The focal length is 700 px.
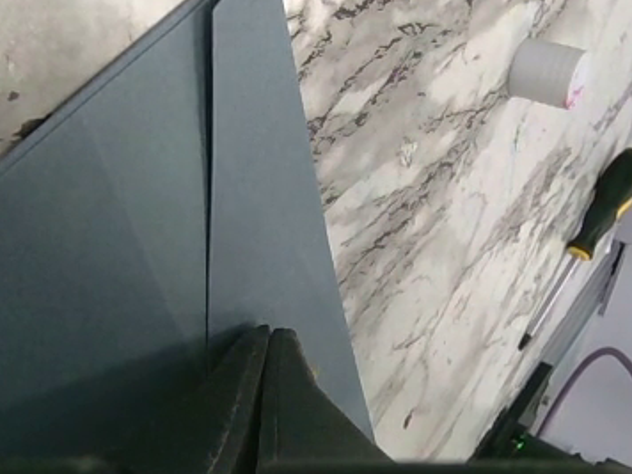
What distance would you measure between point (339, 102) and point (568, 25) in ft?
0.55

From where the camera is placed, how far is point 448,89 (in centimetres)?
19.6

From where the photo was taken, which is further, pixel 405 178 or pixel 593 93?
pixel 593 93

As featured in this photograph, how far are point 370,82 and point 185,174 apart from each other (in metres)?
0.06

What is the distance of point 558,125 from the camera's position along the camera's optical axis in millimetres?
323

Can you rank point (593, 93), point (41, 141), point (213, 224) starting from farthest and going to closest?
point (593, 93) > point (213, 224) > point (41, 141)

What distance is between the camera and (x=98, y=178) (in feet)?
0.32

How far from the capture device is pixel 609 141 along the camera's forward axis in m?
0.46

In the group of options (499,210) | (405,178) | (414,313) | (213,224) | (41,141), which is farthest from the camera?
(499,210)

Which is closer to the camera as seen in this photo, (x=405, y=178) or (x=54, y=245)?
(x=54, y=245)

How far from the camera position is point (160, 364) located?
12.5 cm

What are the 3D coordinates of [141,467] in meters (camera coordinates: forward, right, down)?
(0.075, -0.019, 0.025)

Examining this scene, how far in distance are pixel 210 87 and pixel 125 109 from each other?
0.057ft

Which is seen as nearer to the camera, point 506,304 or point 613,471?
point 613,471

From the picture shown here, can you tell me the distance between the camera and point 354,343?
0.21m

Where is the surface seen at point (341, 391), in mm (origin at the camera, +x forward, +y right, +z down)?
(204, 7, 45)

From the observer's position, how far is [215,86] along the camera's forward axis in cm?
11.0

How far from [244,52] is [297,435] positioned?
62 mm

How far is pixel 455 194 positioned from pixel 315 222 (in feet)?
0.31

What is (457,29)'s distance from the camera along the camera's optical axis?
0.19 meters

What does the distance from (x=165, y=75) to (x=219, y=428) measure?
0.05m

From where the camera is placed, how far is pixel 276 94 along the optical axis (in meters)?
0.12

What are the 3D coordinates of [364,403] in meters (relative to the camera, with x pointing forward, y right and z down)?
(0.225, 0.016, 0.054)
